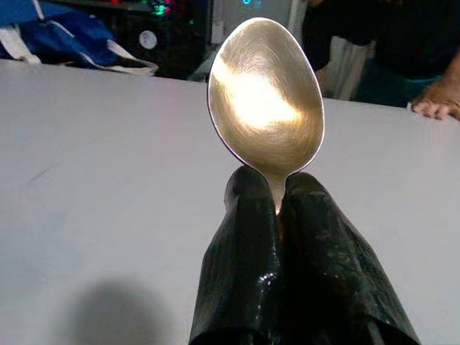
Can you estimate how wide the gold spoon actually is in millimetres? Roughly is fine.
52mm
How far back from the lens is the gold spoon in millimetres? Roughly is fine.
123mm
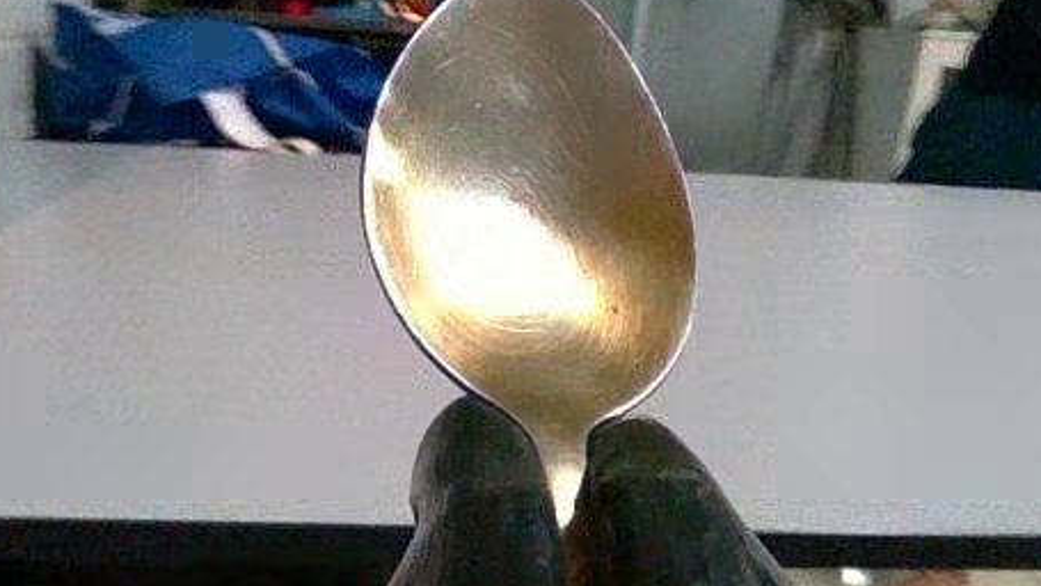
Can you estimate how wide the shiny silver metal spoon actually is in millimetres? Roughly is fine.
52mm
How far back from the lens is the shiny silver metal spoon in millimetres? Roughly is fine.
120mm
